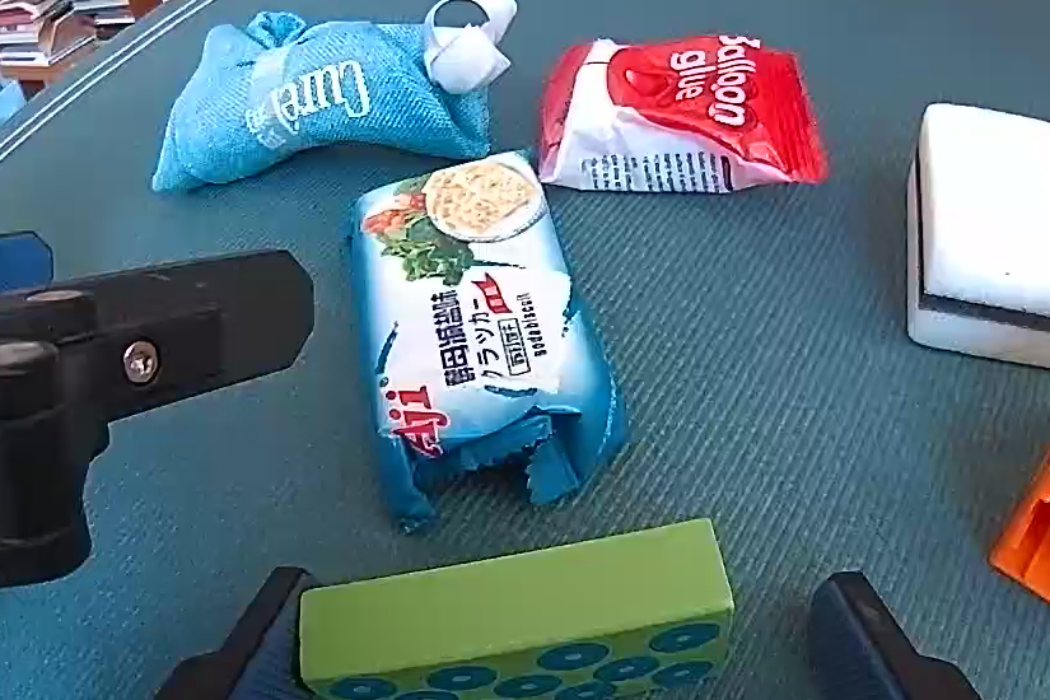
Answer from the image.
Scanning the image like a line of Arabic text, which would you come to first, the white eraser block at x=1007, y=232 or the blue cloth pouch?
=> the white eraser block
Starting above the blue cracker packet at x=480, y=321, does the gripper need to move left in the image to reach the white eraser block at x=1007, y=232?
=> no
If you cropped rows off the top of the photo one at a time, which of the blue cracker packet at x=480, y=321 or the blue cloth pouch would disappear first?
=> the blue cloth pouch
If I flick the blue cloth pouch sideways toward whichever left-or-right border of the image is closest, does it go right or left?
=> left
